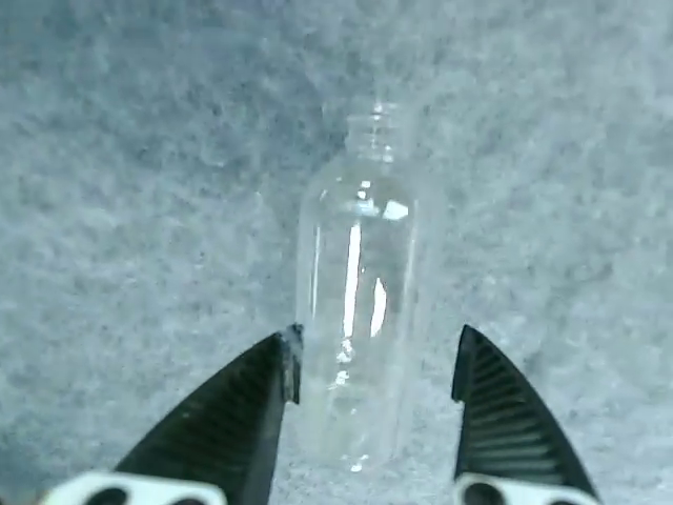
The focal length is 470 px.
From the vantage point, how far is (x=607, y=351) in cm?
17.8

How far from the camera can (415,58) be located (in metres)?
0.139

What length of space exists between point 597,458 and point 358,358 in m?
0.112

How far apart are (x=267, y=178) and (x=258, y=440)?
0.088 metres

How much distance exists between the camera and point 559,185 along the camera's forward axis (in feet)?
0.503

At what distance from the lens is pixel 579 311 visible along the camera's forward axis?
0.171m

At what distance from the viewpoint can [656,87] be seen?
0.463 ft

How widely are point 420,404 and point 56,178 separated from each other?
154 mm

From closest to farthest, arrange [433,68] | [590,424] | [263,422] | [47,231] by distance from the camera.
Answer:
[263,422] → [433,68] → [47,231] → [590,424]

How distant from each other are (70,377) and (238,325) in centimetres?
7.3

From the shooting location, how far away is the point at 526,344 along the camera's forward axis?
0.177 m

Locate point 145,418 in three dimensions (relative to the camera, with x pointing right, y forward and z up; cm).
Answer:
(-8.4, 19.6, -6.8)

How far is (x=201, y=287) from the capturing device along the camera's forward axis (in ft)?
0.560

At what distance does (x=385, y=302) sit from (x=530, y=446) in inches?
3.40

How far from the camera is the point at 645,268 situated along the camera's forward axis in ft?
0.539

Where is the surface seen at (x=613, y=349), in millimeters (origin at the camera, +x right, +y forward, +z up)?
(99, 177, -36)

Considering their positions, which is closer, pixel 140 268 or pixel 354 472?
pixel 140 268

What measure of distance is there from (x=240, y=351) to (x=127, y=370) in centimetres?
4.6

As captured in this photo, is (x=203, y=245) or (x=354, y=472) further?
(x=354, y=472)

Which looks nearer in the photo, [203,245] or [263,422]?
[263,422]

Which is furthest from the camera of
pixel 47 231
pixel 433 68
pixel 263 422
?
pixel 47 231

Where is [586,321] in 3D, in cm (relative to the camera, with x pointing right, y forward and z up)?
(8.6, 17.3, -2.5)

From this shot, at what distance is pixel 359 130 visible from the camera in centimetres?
14.8
